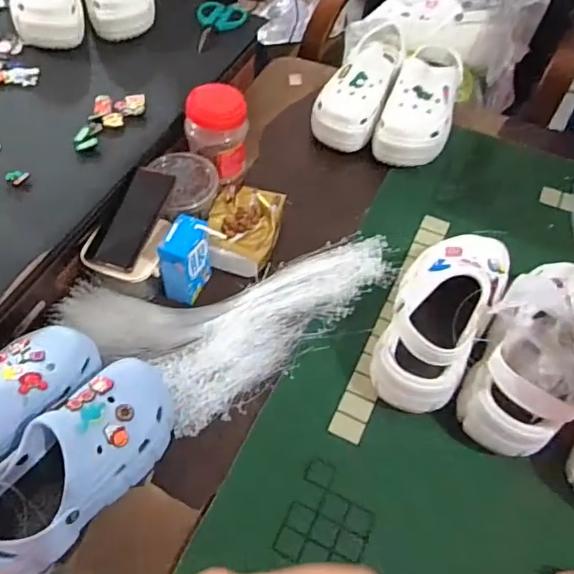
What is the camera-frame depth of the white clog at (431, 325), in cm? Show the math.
Edge pixels: (477, 234), (393, 409)
Real size across the line of sight ≈ 24.1 cm
Apparent size = √((477 - 393)² + (409 - 234)²) = 194 px
Focal length ≈ 500 px
Depth = focal length · real size / apparent size = 500 · 24.1 / 194 = 62.1 cm
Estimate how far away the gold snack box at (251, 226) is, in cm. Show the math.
Edge pixels: (246, 186), (246, 277)
Real size across the line of sight ≈ 13.3 cm
Apparent size = 277 - 186 = 91 px
Depth = focal length · real size / apparent size = 500 · 13.3 / 91 = 73.1 cm
